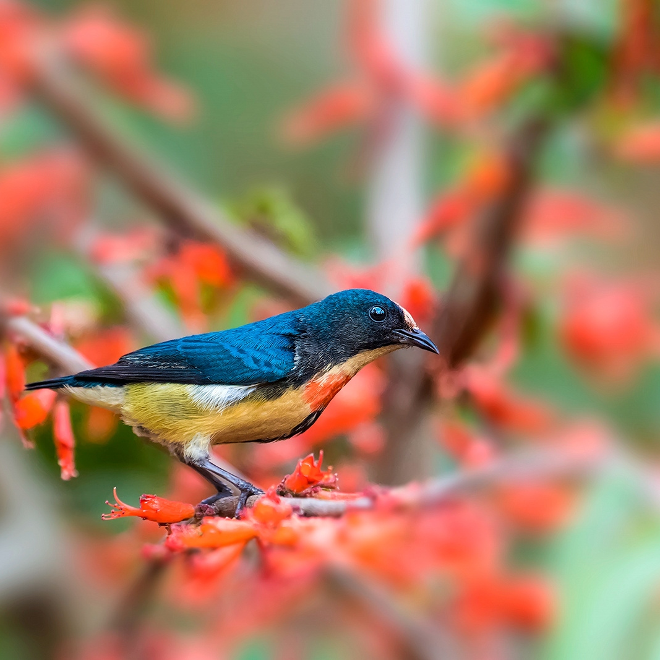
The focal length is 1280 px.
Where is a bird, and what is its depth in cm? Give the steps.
Location: (246, 378)
Opposite edges: (26, 387), (418, 328)
Apparent size = sqrt((418 - 26)^2 + (387 - 328)^2) = 396 px
Actual size: about 8.1 cm
Distance from the camera = focal length * actual size / apparent size = 1280 * 8.1 / 396 = 26.2 cm
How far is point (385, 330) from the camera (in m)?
0.259
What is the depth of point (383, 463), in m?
0.334
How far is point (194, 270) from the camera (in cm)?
35.0
